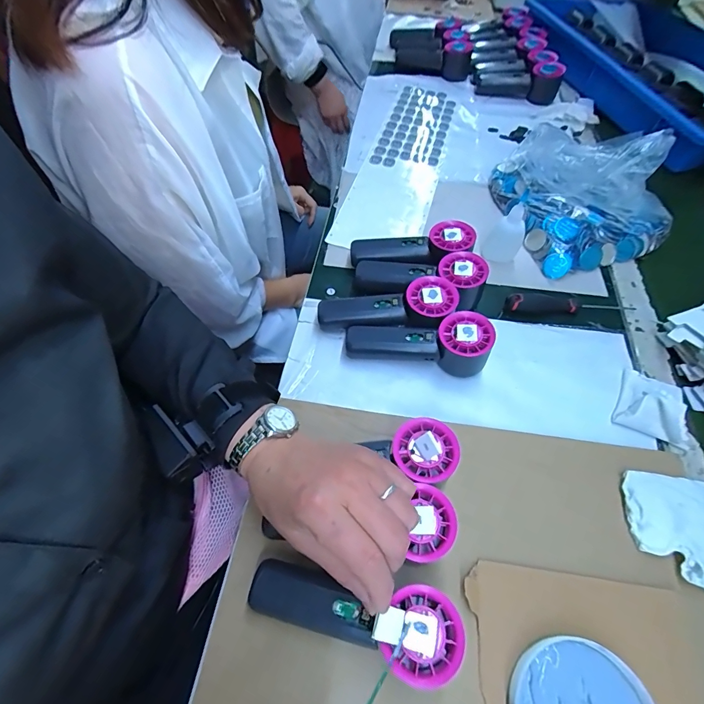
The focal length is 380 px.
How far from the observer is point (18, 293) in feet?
0.544

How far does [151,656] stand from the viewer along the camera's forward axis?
0.361 m

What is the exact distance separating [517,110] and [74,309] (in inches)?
33.44

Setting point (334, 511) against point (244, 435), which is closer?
point (334, 511)

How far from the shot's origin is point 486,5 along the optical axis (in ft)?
3.474

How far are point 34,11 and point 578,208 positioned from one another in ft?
1.958

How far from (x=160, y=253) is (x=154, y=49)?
0.171 meters

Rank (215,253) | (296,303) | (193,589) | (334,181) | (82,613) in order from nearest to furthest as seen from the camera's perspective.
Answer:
(82,613) → (193,589) → (215,253) → (296,303) → (334,181)

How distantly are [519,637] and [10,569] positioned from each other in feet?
1.131

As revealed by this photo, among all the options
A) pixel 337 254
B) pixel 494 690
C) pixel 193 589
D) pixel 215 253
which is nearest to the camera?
pixel 494 690

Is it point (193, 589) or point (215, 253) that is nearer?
point (193, 589)

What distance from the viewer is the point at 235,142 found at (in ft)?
1.409

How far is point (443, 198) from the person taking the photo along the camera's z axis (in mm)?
633

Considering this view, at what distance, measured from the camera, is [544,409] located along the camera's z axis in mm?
414

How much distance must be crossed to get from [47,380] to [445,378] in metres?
0.353

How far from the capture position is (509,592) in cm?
32.1

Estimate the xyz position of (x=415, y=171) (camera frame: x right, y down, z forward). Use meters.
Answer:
(0.109, -0.310, 0.656)

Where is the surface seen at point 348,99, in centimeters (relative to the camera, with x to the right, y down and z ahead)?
(-1.1, -72.8, 110.1)

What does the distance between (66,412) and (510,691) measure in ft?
1.152

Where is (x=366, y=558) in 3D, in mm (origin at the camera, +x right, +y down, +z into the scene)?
(8, 124, 230)

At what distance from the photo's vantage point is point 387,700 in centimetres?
28.9

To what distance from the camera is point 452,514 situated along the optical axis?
0.995ft

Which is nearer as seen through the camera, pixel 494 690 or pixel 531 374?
pixel 494 690
